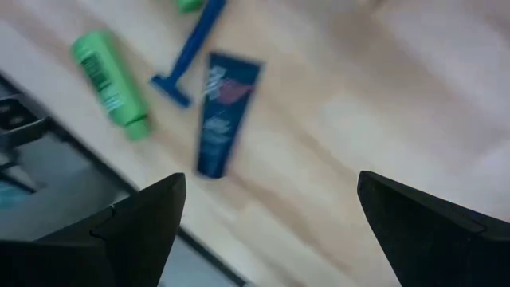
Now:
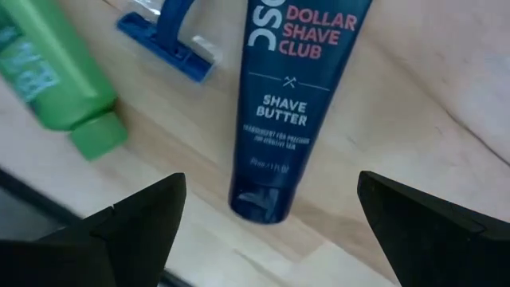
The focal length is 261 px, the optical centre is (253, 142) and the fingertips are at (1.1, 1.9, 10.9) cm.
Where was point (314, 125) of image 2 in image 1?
[233, 131]
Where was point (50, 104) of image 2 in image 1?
[119, 113]
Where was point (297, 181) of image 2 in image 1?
[227, 158]
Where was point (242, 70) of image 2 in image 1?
[204, 103]
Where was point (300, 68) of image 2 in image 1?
[227, 106]
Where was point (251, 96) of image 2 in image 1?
[206, 116]
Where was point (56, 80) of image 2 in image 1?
[123, 103]
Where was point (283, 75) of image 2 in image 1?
[220, 108]
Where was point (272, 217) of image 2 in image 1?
[215, 175]
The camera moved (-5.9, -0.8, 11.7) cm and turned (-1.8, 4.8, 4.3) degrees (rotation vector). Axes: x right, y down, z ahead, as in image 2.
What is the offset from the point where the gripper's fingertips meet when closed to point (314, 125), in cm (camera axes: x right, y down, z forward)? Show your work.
Same point in image 1: (233, 131)
Lens distortion: small
With the camera's turn undone = (233, 131) rotated by (1.8, -4.8, -4.3) degrees = (210, 125)
Disparity in x = 210 - 314 = -104 px
Pixels from centre = 210 - 253 = -43 px
Depth = (focal length · move right - pixels from centre · move ahead) / disparity = (261 · (-5.9) - (-43) · 11.7) / (-104) = (-1539.9 - (-503.1)) / (-104) = -1036.8 / (-104) = 10.0 cm
Right of the camera = (x - centre x) · depth / focal length = (314 - 253) · 10.0 / 261 = 2.3 cm
Down from the camera = (y - centre y) · depth / focal length = (125 - 142) · 10.0 / 261 = -0.7 cm
Offset = (right, down, depth) - fingertips = (2.3, -0.7, 10.0) - (1.1, 1.9, 10.9) = (1.2, -2.6, -0.9) cm
Is that point where the fingertips would close? no
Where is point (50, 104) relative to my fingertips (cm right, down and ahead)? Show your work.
Same point in image 1: (119, 113)
Lens distortion: small
With the camera's turn undone = (119, 113) rotated by (1.8, -4.8, -4.3) degrees = (87, 115)
Disparity in x = 87 - 50 = 37 px
Pixels from centre = 87 - 253 = -166 px
Depth = (focal length · move right - pixels from centre · move ahead) / disparity = (261 · (-5.9) - (-166) · 11.7) / 37 = (-1539.9 - (-1942.2)) / 37 = 402.3 / 37 = 10.9 cm
Right of the camera = (x - centre x) · depth / focal length = (50 - 253) · 10.9 / 261 = -8.5 cm
Down from the camera = (y - centre y) · depth / focal length = (104 - 142) · 10.9 / 261 = -1.6 cm
Offset = (right, down, depth) - fingertips = (-8.5, -1.6, 10.9) - (1.1, 1.9, 10.9) = (-9.6, -3.5, 0.0) cm
Is that point where the fingertips would close? no
